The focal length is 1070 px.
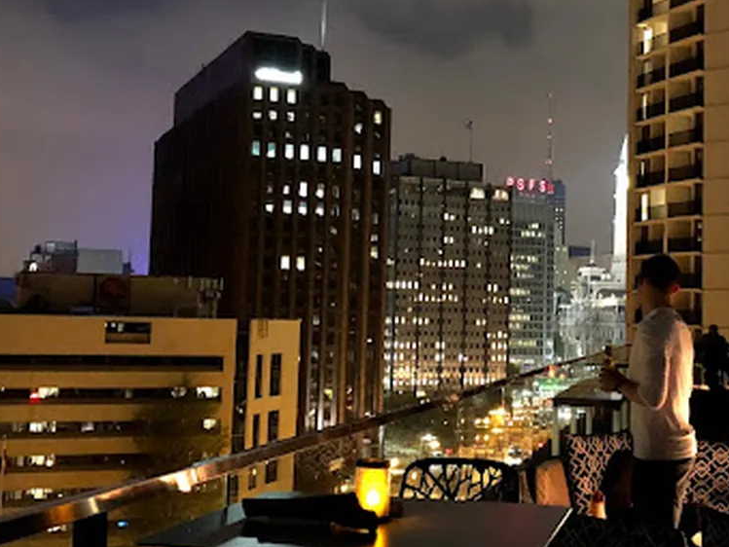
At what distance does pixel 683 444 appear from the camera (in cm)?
497

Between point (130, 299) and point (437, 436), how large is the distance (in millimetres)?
53084

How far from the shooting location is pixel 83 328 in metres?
47.2

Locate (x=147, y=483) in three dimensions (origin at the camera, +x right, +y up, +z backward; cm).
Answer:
(-61, -59, -317)

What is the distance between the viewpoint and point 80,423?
149ft

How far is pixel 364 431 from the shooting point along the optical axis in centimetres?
528

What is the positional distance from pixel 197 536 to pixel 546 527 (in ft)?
3.42

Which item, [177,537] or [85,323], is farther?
[85,323]

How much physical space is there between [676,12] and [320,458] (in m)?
41.2

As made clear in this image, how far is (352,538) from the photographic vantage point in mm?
3136

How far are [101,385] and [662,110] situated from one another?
25944mm

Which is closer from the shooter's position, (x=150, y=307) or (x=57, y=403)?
(x=57, y=403)

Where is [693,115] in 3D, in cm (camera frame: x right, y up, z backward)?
(1315, 632, -4159)

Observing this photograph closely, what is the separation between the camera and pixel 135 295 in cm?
5876

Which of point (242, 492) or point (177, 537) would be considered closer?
point (177, 537)

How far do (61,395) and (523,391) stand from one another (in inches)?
1537

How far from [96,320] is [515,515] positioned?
45839 millimetres

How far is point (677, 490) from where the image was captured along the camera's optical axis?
197 inches

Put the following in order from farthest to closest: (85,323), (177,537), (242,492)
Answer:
(85,323) → (242,492) → (177,537)

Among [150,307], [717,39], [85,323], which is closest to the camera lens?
[717,39]

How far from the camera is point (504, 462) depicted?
5.68 metres

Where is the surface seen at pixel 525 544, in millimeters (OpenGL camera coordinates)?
(454, -761, -3028)

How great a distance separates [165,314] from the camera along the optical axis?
189 ft
